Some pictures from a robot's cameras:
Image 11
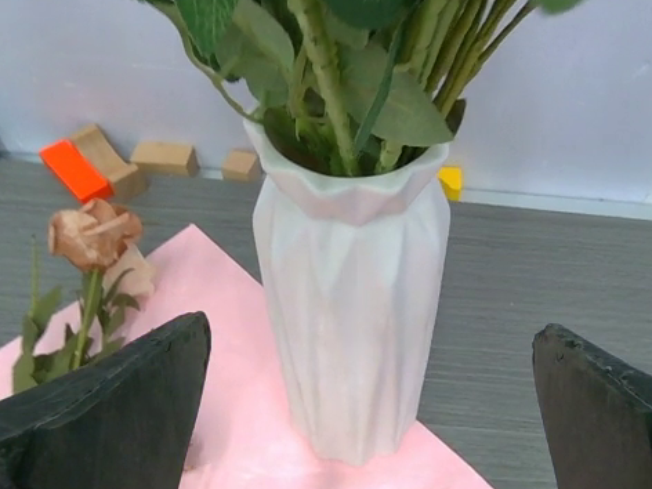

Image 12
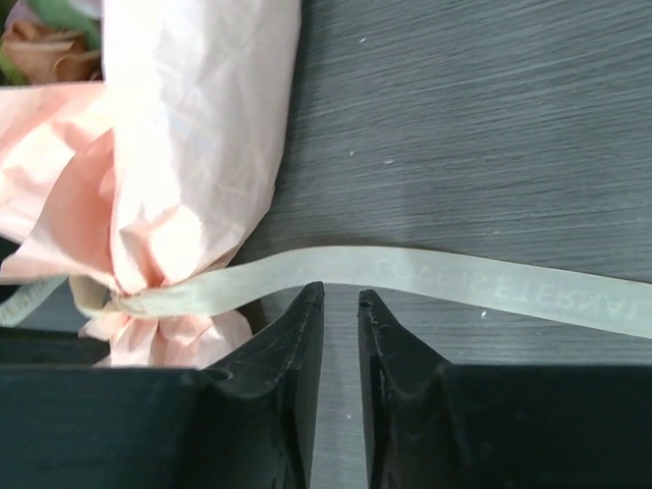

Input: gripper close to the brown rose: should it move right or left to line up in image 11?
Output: left
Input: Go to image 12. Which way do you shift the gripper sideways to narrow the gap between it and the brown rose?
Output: left
